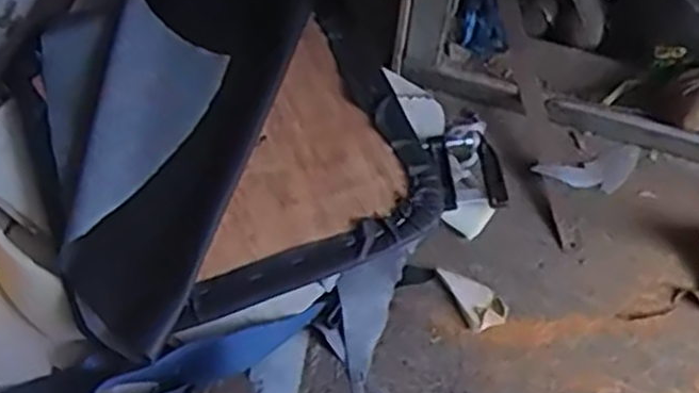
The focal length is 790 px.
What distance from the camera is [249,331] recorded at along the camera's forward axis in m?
0.675

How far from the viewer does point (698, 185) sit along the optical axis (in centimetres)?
80.9

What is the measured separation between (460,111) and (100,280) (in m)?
0.402

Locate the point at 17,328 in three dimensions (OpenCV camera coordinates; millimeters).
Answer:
(-293, 116, 675)

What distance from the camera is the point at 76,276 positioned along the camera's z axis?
662mm

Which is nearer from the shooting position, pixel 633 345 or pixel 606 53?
pixel 633 345

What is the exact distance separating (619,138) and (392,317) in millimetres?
294

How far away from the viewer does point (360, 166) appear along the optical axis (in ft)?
2.371

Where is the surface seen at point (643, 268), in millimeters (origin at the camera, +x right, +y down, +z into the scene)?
(271, 68, 760)

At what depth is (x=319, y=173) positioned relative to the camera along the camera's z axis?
718 millimetres

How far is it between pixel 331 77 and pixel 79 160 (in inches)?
9.94

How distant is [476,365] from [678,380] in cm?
17.2

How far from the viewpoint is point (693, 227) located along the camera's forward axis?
784mm

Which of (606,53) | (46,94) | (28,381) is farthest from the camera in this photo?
(606,53)

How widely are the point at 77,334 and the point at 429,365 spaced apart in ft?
1.033

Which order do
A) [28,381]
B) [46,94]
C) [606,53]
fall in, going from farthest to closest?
[606,53] > [46,94] > [28,381]

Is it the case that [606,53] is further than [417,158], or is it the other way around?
[606,53]

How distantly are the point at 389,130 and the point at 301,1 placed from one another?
17.9cm

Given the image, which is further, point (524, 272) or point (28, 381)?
point (524, 272)

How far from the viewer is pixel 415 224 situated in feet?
2.330

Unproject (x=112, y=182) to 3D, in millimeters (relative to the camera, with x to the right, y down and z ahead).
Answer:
(-212, -13, 696)

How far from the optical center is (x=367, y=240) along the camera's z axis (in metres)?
0.696

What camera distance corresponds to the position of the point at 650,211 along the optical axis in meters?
0.792
